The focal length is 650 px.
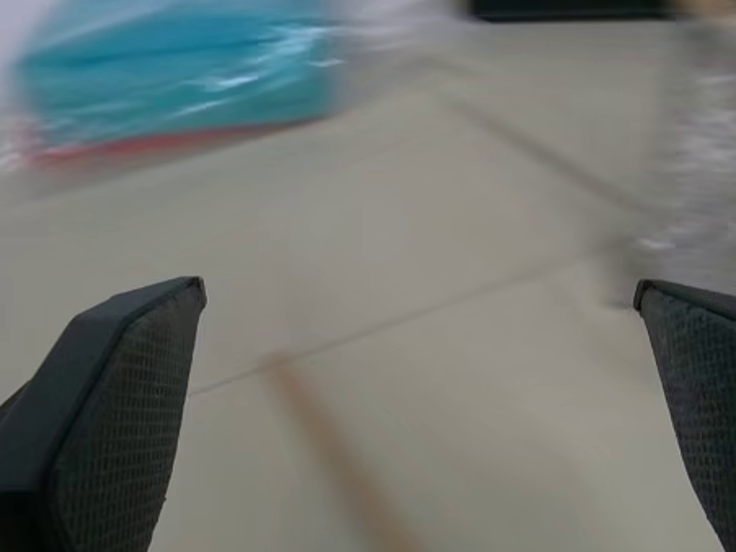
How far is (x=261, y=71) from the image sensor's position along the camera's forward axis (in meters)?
0.456

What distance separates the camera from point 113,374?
0.068 metres

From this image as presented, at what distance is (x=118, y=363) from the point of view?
0.070 m

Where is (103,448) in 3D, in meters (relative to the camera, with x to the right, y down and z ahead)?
(-0.027, 0.018, 0.066)

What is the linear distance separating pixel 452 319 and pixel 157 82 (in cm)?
28.7

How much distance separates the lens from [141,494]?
75mm

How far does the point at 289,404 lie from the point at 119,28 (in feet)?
1.053

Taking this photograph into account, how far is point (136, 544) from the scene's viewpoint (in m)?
0.074

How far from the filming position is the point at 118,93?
455mm

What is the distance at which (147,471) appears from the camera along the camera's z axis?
0.254 ft

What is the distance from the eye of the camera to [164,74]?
0.452m

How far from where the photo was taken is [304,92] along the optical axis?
1.539 ft

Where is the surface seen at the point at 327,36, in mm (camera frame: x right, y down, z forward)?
(-30, -178, 473)

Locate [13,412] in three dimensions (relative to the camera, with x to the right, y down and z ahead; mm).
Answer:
(-35, 13, 63)

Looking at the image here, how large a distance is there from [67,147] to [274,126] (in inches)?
6.18

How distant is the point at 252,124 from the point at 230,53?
0.055 m
